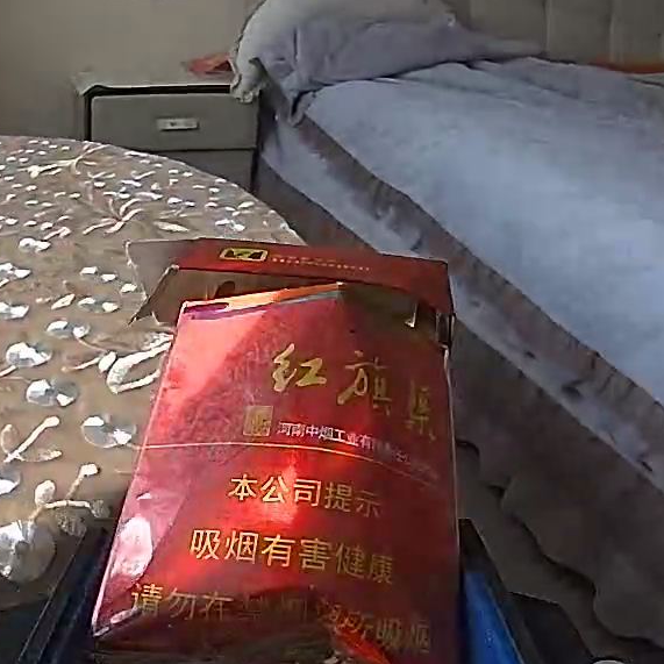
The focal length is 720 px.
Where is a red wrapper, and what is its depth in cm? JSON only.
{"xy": [283, 548], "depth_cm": 9.4}
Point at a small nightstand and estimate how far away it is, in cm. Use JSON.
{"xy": [186, 118], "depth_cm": 171.6}
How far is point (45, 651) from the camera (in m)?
0.08
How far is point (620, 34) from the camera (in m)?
2.28
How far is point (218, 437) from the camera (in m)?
0.10
